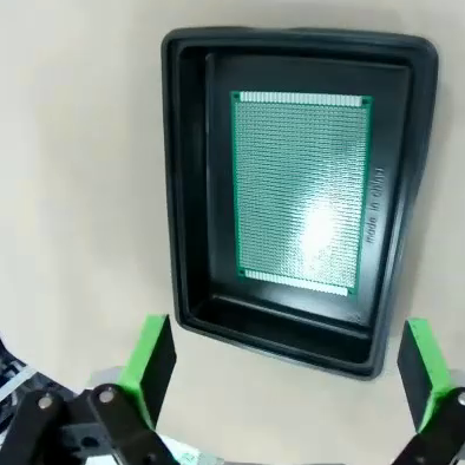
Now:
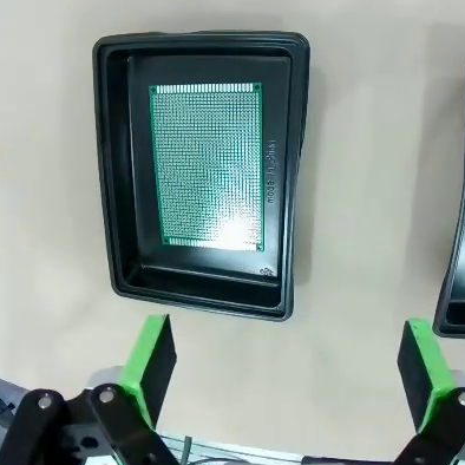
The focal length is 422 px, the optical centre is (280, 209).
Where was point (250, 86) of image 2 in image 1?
[357, 100]
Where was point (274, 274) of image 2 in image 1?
[366, 324]
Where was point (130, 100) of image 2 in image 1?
[208, 106]
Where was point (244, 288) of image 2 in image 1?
[329, 336]
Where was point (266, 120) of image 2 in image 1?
[373, 143]
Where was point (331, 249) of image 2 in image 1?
[435, 303]
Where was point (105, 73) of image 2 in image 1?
[177, 73]
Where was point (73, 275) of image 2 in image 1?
[135, 293]
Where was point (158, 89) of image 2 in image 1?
[242, 95]
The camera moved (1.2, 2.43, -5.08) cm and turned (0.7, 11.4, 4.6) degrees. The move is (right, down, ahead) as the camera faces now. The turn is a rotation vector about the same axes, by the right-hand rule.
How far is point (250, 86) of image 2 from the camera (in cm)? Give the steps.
Match in image 1: (357, 100)
Lens distortion: small
Corrected for the turn = (357, 100) rotated by (-0.7, -11.4, -4.6) degrees = (264, 105)
Parallax in y = 105 − 86 = 19 px
Pixels from centre = 105 − 209 = -104 px
Depth = (focal length × move down − pixels from centre × move ahead) / parallax = (422 × 2.43 − (-104) × (-5.08)) / 19 = (1025.46 − 528.32) / 19 = 497.14 / 19 = 26.2 cm
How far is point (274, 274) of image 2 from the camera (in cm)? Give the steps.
Match in image 1: (366, 324)
Lens distortion: too large to triangulate
Depth ≈ 31.2 cm
